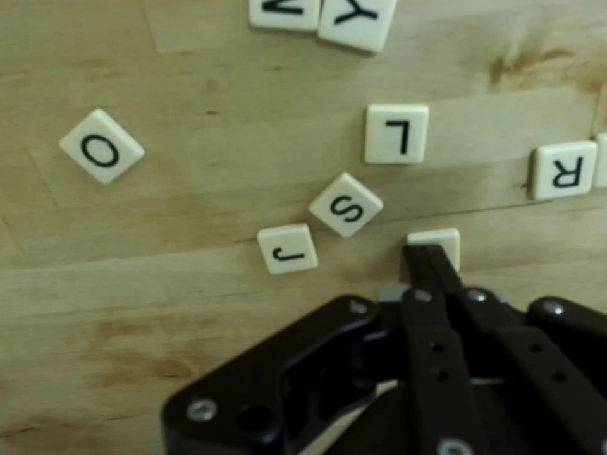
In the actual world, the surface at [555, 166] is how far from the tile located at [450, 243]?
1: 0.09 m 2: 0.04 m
2
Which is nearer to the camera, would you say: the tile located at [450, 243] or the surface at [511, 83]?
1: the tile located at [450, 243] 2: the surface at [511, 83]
2
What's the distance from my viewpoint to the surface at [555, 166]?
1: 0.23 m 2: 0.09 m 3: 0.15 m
3
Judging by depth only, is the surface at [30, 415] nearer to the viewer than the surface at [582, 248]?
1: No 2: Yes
1
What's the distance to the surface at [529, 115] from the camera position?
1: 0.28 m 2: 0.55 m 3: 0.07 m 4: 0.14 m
4
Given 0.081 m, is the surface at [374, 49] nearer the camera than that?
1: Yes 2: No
2
